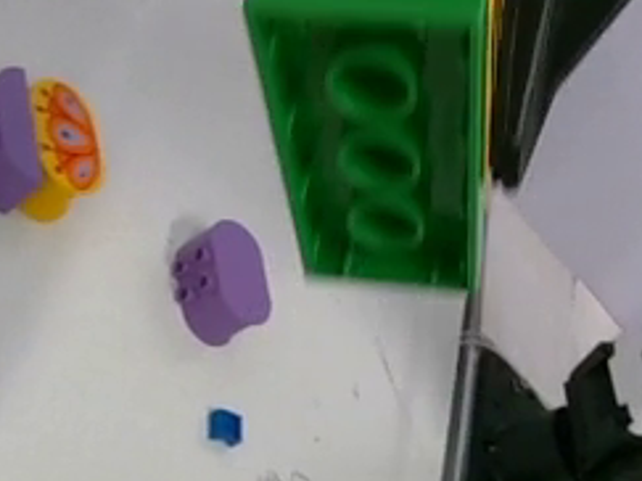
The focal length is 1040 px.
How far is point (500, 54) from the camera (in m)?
0.167
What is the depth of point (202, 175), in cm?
61.9
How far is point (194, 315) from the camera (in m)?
0.558
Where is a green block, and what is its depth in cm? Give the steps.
Location: (371, 56)
Edges: (273, 125), (484, 130)
Span in the image = sqrt((484 - 273)**2 + (130 - 125)**2) = 211 px
Physical span ~ 3.1 cm
Depth = focal length * physical span / span in the image = 1040 * 3.1 / 211 = 15.3 cm
